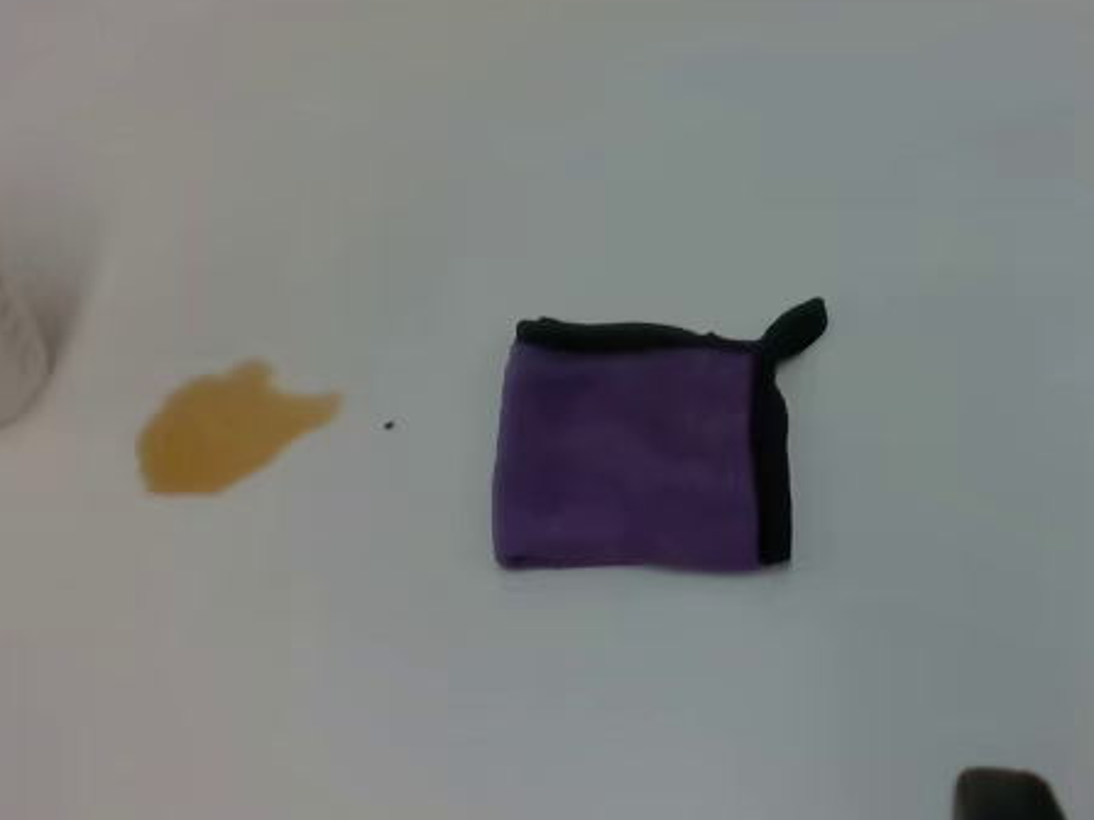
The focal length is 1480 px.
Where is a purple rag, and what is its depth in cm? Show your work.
Position in the image: (644, 434)
Endpoints: (499, 429), (783, 436)
Size in the image = √((783 − 499)² + (436 − 429)²) = 284 px
Real size ≈ 11.1 cm
Distance = focal length × real size / size in the image = 1480 × 11.1 / 284 = 57.8 cm
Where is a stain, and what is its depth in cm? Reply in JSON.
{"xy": [226, 427], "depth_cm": 59.8}
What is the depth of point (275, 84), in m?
0.704
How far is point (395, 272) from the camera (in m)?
0.641
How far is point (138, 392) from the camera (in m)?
0.608
